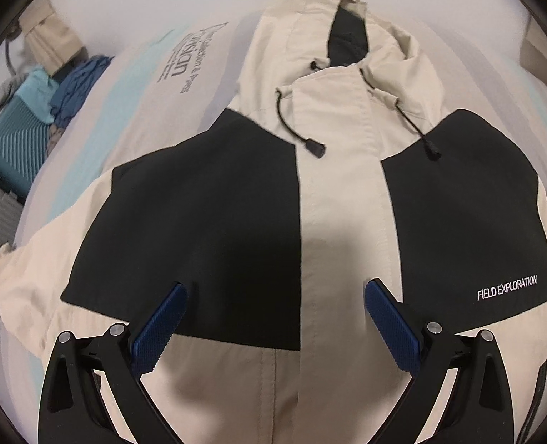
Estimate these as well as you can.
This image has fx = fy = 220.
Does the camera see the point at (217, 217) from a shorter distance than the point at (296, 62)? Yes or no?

Yes.

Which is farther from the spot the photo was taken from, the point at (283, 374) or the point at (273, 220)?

The point at (273, 220).

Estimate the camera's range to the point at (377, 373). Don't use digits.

Eight centimetres.

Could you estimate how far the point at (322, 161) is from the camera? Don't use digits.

Thirteen centimetres.

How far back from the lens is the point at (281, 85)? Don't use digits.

Sixteen centimetres.

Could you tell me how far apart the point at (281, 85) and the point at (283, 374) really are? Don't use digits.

Twenty-one centimetres.

